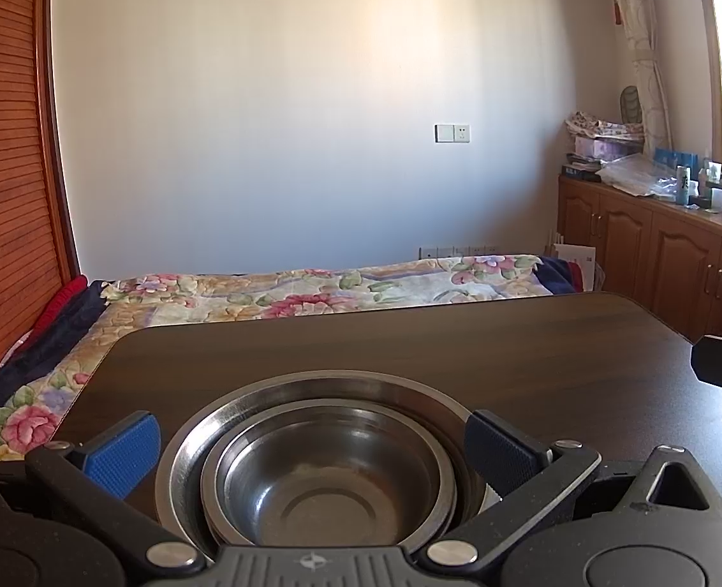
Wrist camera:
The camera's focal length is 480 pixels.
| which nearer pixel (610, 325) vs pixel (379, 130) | pixel (610, 325) |
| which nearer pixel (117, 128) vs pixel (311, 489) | pixel (311, 489) |
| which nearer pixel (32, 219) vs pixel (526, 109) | pixel (32, 219) |
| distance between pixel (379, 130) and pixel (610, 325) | 174 centimeters |
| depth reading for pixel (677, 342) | 46 centimeters |
